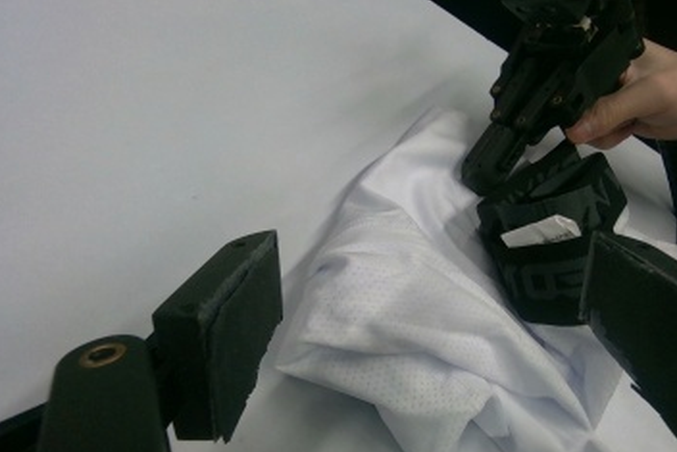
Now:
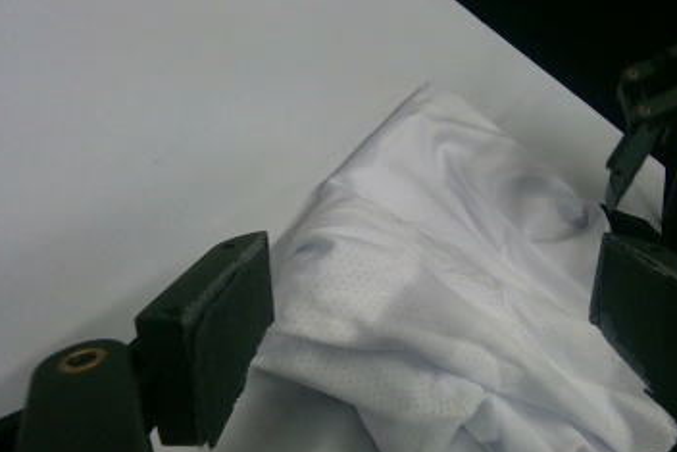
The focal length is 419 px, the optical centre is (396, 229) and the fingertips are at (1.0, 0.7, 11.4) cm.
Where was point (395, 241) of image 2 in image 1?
[404, 250]
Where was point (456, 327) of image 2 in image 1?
[462, 324]
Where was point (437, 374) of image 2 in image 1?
[448, 374]
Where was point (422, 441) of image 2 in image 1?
[435, 435]
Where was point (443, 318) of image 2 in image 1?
[449, 316]
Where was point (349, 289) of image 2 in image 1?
[362, 298]
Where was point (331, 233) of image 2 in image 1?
[345, 251]
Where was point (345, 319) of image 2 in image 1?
[360, 325]
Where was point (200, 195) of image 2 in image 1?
[232, 223]
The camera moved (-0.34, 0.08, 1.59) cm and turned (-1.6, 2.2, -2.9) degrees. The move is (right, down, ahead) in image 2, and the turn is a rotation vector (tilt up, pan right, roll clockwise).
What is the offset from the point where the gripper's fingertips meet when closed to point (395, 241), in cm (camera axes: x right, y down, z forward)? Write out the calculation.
In image 1: (404, 250)
Lens distortion: small
Corrected for the turn = (404, 250) rotated by (1.6, -2.2, 2.9) degrees = (387, 238)
Shift in x = 387 - 395 = -8 px, too small to triangulate
Depth ~ 14.8 cm
Right of the camera = (x - centre x) * depth / focal length = (395 - 396) * 14.8 / 419 = 0.0 cm
Down from the camera = (y - centre y) * depth / focal length = (241 - 229) * 14.8 / 419 = 0.4 cm
From the fingertips = (right, down, depth) - fingertips = (0.0, 0.4, 14.8) - (1.0, 0.7, 11.4) = (-1.0, -0.3, 3.4) cm
Between the fingers? no
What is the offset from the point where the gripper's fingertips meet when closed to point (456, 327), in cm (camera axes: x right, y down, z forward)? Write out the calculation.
In image 1: (462, 324)
Lens distortion: small
Corrected for the turn = (462, 324) rotated by (1.6, -2.2, 2.9) degrees = (441, 314)
Shift in x = 441 - 456 = -15 px
Pixels from centre = 441 - 396 = 45 px
Depth = (focal length * move right - pixels from centre * move ahead) / shift = (419 * (-0.34) - 45 * 1.59) / (-15) = (-142.46 - 71.55) / (-15) = -214.01 / (-15) = 14.3 cm
Right of the camera = (x - centre x) * depth / focal length = (456 - 396) * 14.3 / 419 = 2.0 cm
Down from the camera = (y - centre y) * depth / focal length = (327 - 229) * 14.3 / 419 = 3.3 cm
From the fingertips = (right, down, depth) - fingertips = (2.0, 3.3, 14.3) - (1.0, 0.7, 11.4) = (1.0, 2.6, 2.9) cm
Between the fingers? no
